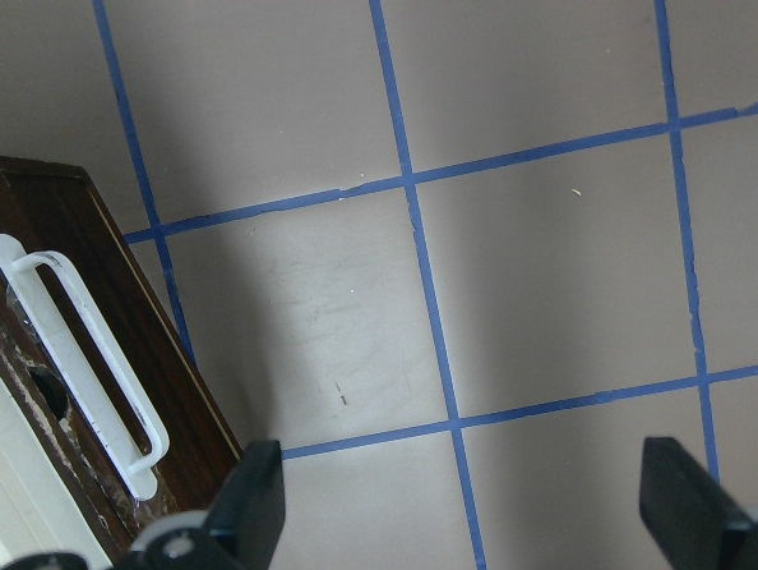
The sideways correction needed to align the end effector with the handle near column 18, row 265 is 28 centimeters to the left.
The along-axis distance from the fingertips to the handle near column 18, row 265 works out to 23 centimeters.
